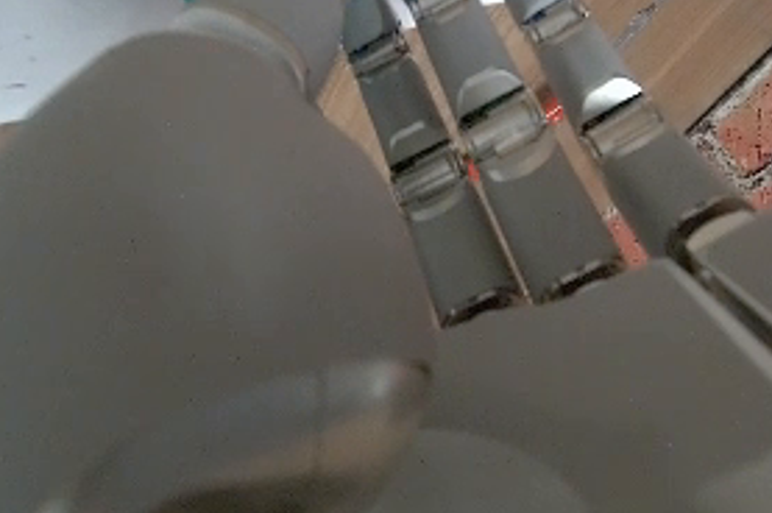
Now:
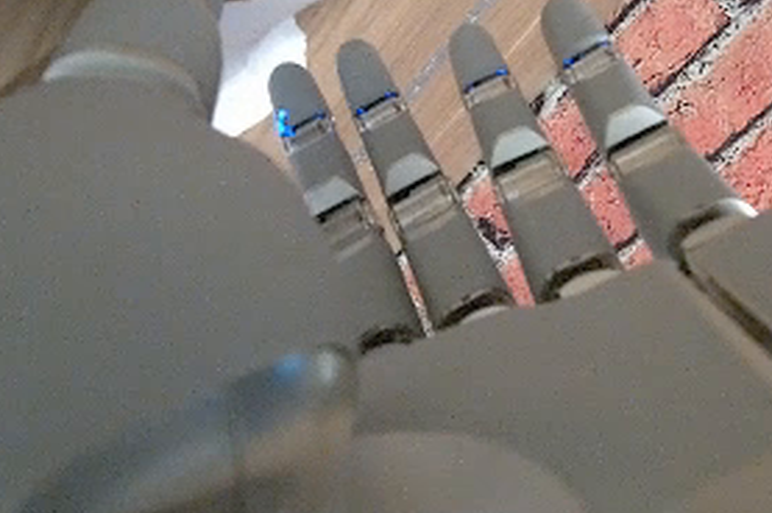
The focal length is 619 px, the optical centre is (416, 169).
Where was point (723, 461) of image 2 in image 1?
moved
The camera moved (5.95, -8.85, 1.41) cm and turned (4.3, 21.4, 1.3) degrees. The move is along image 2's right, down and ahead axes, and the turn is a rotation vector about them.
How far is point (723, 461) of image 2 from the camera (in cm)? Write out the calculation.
In image 1: it moved, so can't triangulate
Depth ≈ 5.5 cm
